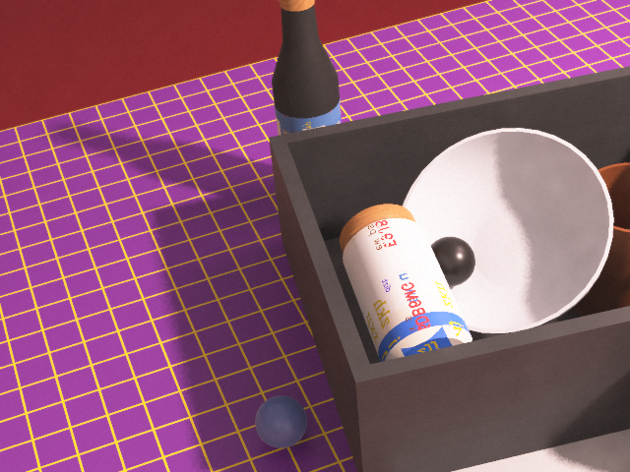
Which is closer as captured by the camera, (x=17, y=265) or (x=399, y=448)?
(x=399, y=448)

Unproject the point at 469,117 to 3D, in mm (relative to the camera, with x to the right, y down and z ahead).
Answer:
(136, -105, 1000)

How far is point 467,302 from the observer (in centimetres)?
89.6

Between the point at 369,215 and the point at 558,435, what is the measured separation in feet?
0.706

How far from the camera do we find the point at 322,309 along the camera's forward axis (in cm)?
85.4

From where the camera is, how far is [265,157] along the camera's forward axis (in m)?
1.164

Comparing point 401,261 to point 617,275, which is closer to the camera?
point 401,261

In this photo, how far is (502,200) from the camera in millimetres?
925

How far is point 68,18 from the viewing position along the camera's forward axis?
276.5cm

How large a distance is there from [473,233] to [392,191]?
12.9 centimetres

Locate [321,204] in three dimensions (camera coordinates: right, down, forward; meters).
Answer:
(0.006, -0.029, 1.023)

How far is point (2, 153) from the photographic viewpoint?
1207mm

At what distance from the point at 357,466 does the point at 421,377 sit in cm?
11.3

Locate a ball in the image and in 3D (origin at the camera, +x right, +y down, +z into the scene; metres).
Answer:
(281, 422), at (-0.025, 0.139, 0.845)

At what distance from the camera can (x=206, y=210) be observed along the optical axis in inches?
43.47

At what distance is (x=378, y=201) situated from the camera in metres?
1.036

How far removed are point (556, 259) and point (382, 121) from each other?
7.90 inches

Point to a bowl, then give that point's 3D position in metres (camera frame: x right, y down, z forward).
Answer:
[517,224], at (0.164, -0.009, 0.914)

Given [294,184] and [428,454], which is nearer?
[428,454]
